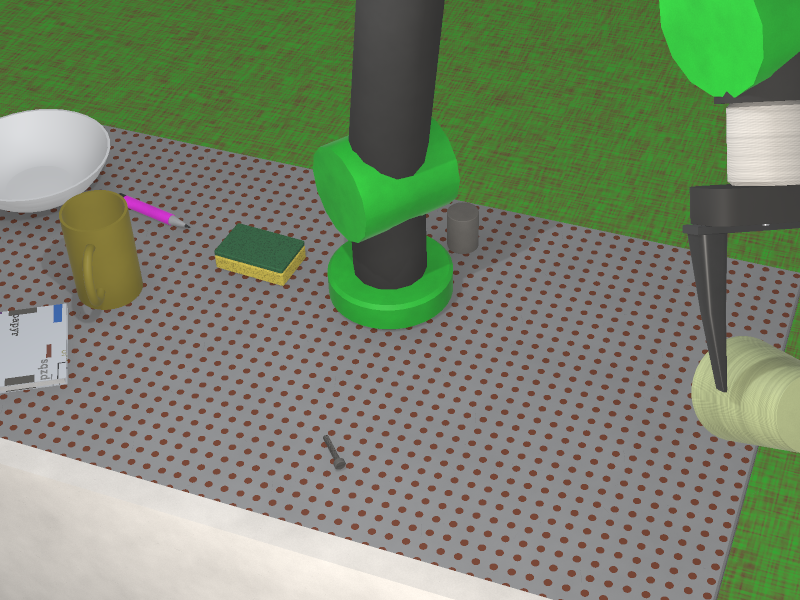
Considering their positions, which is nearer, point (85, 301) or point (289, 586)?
point (289, 586)

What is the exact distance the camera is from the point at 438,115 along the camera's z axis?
2971 millimetres

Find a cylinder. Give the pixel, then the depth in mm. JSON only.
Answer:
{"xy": [462, 228], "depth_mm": 1583}

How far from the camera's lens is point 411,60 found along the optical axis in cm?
129.5

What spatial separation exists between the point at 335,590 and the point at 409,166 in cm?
60.9

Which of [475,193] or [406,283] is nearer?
[406,283]

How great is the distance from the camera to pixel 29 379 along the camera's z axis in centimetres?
146.4

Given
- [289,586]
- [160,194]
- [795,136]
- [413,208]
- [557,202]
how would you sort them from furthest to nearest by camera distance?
[557,202], [160,194], [413,208], [795,136], [289,586]

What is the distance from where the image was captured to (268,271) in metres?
1.569

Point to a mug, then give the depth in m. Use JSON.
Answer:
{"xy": [101, 250], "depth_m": 1.502}

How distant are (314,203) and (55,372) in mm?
385

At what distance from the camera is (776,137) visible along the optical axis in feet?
3.212

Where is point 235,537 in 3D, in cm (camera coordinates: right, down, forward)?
(-10.3, 14.9, 89.0)

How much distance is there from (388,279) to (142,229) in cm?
33.4

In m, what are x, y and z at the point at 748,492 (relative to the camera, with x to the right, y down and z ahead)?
(0.536, 0.296, 2.181)

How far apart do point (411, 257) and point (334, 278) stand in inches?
3.66

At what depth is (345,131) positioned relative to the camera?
2.938 metres

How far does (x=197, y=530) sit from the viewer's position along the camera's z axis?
0.901 meters

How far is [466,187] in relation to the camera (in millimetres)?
2782
